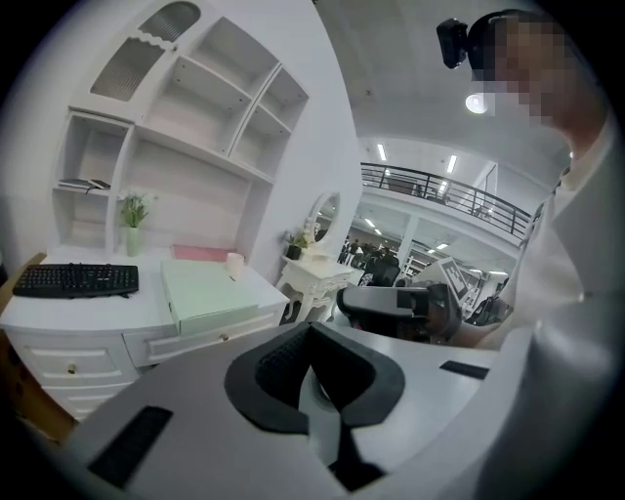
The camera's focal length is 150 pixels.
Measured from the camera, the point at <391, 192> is 368.9 centimeters away.
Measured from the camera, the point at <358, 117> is 302.8 centimeters away.
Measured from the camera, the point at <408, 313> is 11.9 centimeters away.
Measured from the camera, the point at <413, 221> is 340.8 centimeters away.
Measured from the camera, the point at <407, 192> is 366.1 centimeters away.
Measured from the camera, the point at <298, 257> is 140.2 centimeters away.
